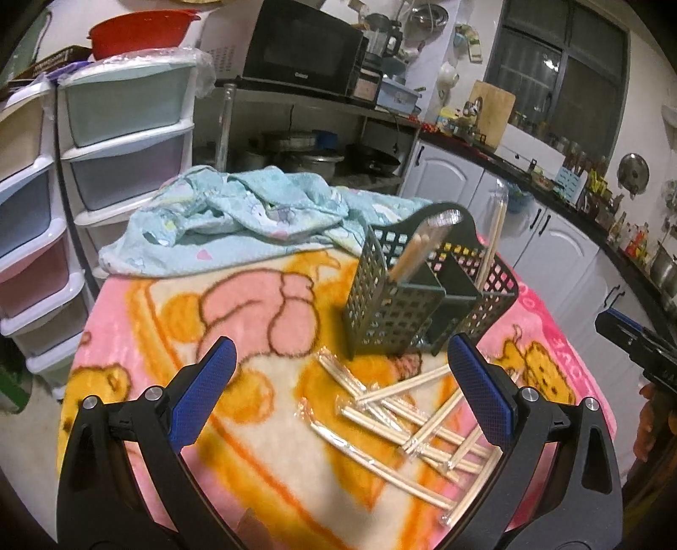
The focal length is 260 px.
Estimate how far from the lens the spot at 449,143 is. Roughly 123.7 centimeters.
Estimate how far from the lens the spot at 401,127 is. Roughly 133.9 centimeters.
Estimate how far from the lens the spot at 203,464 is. Roughly 14.3 centimeters.
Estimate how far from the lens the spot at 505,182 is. Roughly 112.7 centimeters.
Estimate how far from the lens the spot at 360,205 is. Roughly 49.1 centimeters.
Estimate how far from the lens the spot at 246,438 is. Roughly 17.4 centimeters.
